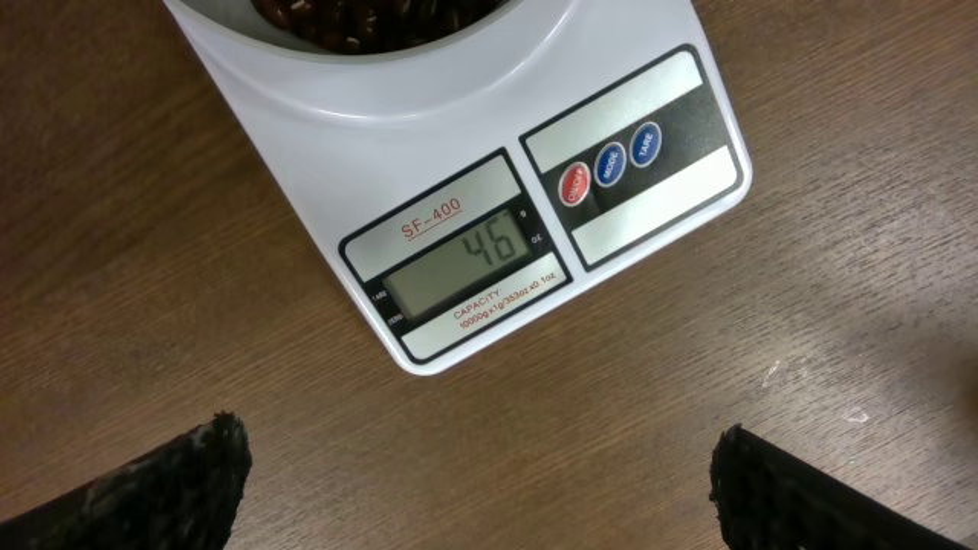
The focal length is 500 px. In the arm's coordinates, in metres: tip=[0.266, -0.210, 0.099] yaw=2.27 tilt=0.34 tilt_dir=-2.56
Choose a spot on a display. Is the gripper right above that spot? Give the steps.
Display: at (476, 260)
Where the gripper would land: (477, 336)
Offset right in the image ≈ -0.001 m
Offset up in the image ≈ 0.028 m
Image right, in the arm's axes = (cos(yaw), sin(yaw)) = (cos(2.27), sin(2.27)) = (-0.644, 0.765)
Image up, in the arm's axes = (-sin(yaw), cos(yaw)) = (-0.765, -0.644)
Move = offset right * image right + offset up * image up = -0.001 * (-0.644, 0.765) + 0.028 * (-0.765, -0.644) = (-0.021, -0.019) m
Goal = tip + move = (0.266, -0.210) + (-0.021, -0.019) = (0.245, -0.229) m
Length of the move = sqrt((-0.021)^2 + (-0.019)^2) = 0.028 m
Lined up (within 0.02 m)? 0.028 >= 0.02, so no
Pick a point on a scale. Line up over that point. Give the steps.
Scale: at (459, 216)
Where the gripper would land: (477, 336)
Offset right in the image ≈ -0.007 m
Offset up in the image ≈ 0.045 m
Image right, in the arm's axes = (cos(yaw), sin(yaw)) = (cos(2.27), sin(2.27)) = (-0.644, 0.765)
Image up, in the arm's axes = (-sin(yaw), cos(yaw)) = (-0.765, -0.644)
Move = offset right * image right + offset up * image up = -0.007 * (-0.644, 0.765) + 0.045 * (-0.765, -0.644) = (-0.030, -0.034) m
Goal = tip + move = (0.266, -0.210) + (-0.030, -0.034) = (0.236, -0.244) m
Length of the move = sqrt((-0.030)^2 + (-0.034)^2) = 0.045 m
Lined up before the move (within 0.02 m)? 0.045 >= 0.02, so no
